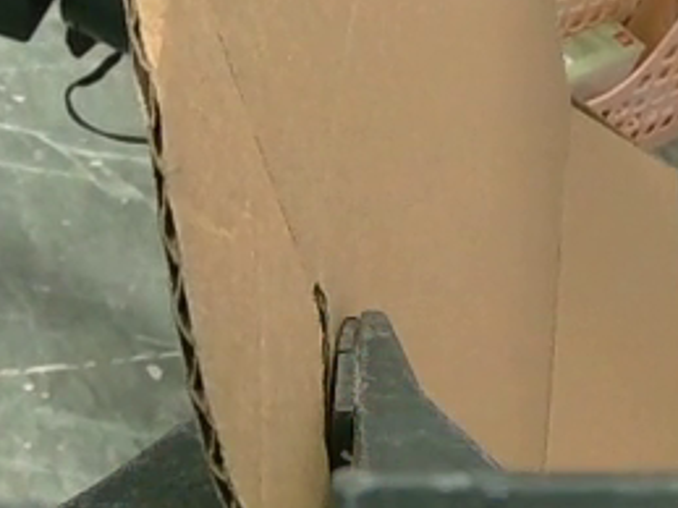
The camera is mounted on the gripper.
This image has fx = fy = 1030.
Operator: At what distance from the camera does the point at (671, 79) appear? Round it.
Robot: around 0.66 metres
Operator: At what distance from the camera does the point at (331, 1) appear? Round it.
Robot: around 0.13 metres
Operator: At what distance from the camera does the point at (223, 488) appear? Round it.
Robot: around 0.08 metres
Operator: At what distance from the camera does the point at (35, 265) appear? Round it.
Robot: around 0.54 metres
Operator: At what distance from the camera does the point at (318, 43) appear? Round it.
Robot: around 0.13 metres
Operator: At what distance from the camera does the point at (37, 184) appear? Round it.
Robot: around 0.58 metres
